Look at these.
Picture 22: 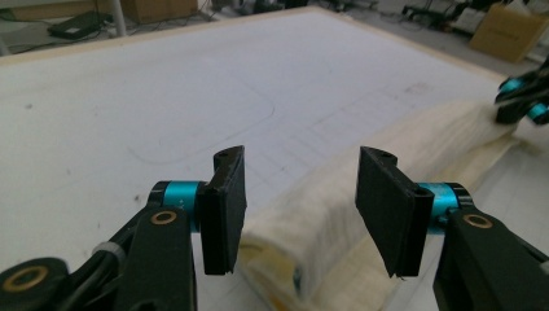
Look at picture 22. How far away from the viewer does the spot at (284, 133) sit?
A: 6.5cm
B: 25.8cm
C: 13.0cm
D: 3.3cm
B
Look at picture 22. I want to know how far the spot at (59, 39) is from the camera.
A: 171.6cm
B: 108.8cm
A
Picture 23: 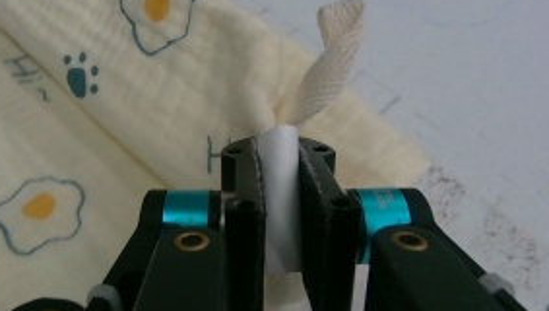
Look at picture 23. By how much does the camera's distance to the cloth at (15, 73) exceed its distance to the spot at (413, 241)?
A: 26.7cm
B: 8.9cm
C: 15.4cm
B
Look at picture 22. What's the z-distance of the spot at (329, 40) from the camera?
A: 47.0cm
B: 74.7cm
A
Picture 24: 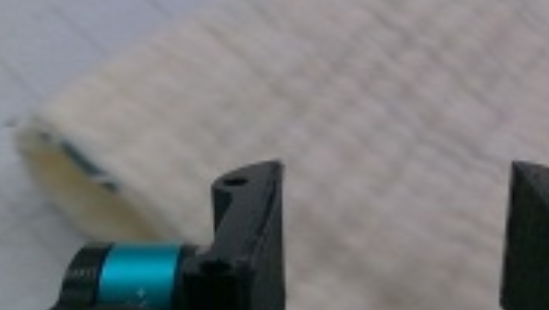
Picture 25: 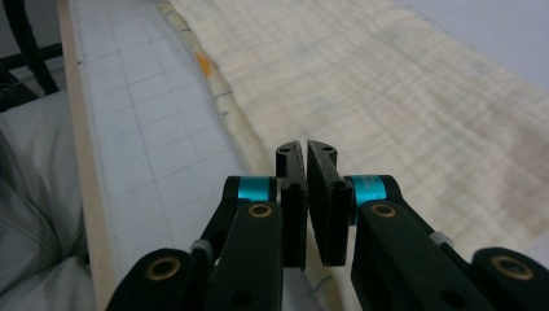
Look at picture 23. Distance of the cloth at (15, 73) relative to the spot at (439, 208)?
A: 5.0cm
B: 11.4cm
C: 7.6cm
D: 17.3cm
D
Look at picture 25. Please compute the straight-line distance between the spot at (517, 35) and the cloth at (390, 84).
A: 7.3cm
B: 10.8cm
B
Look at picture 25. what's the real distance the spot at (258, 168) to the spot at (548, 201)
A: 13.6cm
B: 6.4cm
A
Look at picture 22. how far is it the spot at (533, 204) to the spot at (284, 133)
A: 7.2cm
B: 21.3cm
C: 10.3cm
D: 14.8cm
B
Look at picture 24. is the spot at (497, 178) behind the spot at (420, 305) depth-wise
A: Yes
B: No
A
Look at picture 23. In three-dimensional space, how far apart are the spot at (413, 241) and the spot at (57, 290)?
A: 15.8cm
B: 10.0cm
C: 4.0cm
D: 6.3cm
B
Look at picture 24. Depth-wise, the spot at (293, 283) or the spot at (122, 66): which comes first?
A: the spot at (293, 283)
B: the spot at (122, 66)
A
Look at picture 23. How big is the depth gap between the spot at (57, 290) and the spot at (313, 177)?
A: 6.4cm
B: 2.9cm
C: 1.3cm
B
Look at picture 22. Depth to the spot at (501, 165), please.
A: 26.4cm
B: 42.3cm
A
